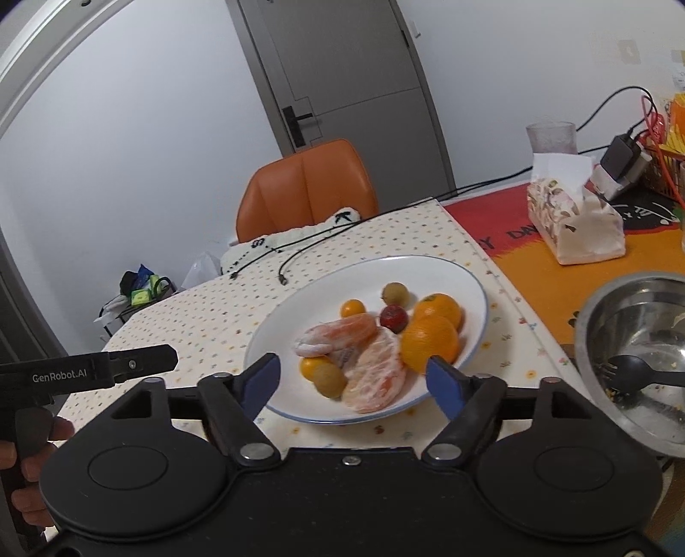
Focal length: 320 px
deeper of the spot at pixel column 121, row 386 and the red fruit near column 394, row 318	spot at pixel column 121, row 386
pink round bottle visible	No
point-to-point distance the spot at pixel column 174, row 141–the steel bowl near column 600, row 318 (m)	1.997
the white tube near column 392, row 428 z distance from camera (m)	Not visible
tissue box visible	Yes
